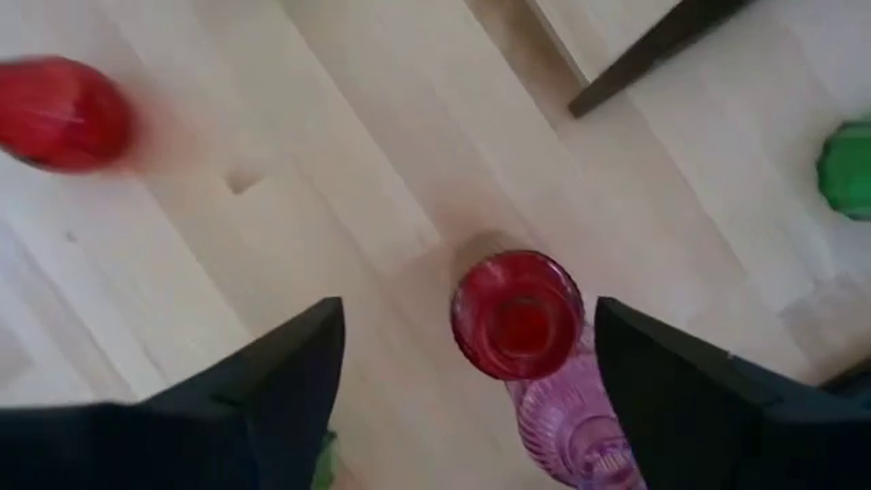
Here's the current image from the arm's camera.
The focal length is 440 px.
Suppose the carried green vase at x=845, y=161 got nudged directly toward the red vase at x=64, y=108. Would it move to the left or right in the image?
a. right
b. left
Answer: b
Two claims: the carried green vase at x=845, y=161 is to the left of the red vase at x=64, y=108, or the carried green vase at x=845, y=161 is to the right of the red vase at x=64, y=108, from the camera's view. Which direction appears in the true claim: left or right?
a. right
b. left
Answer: a
